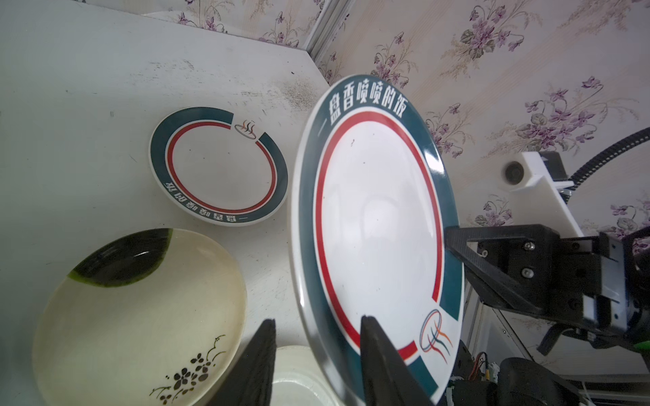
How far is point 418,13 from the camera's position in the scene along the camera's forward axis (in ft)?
1.709

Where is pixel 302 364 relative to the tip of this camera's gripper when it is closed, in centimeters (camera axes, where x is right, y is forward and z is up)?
(-2.1, 17.3, -12.9)

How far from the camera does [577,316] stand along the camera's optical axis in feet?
0.499

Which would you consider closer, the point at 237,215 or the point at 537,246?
the point at 537,246

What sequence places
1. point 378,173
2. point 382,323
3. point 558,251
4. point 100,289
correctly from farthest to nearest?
point 100,289, point 558,251, point 378,173, point 382,323

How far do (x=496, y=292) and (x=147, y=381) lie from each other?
0.298 meters

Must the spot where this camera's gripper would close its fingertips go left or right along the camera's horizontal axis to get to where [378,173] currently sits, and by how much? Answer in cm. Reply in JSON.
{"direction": "right", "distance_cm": 4.0}

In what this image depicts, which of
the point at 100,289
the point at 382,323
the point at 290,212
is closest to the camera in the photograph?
the point at 290,212

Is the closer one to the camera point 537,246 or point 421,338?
point 421,338

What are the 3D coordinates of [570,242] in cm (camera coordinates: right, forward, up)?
(19.0, 17.3, -3.0)

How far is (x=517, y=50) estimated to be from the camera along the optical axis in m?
0.442

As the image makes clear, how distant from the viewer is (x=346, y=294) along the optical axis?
4.48 inches

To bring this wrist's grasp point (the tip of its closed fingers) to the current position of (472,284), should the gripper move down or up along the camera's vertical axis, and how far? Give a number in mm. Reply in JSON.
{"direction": "down", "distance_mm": 19}

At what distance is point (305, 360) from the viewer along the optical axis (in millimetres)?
271

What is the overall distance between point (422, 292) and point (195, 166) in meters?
0.295

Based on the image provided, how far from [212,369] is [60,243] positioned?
0.171 m

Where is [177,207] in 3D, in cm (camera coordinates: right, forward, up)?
(-16.9, 26.9, -0.9)

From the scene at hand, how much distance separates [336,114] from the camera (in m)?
0.117

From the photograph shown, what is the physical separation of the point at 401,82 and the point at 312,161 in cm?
59.4

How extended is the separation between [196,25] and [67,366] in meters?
0.538

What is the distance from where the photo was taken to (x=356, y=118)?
5.30 inches

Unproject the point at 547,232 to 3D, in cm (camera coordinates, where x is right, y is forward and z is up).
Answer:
(17.6, 17.6, -2.3)

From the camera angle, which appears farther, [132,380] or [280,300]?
[280,300]

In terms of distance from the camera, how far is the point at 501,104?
47.7cm

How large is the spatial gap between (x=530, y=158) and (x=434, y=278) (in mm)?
144

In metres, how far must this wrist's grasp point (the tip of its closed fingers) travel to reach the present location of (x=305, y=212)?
0.047

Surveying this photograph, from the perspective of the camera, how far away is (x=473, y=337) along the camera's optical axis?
0.471 m
